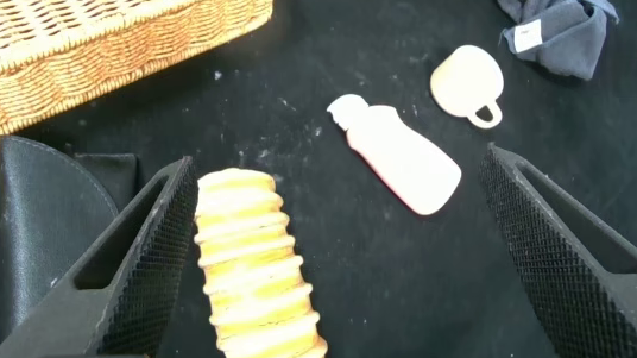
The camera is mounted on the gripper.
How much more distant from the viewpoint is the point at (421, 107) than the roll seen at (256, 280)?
13.3 centimetres

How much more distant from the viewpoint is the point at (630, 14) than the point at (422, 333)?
23.8 centimetres

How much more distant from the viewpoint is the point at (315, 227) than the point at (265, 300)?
6.4 centimetres

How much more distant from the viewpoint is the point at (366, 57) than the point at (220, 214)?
12.1 centimetres

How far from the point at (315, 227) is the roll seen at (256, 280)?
7.5 centimetres

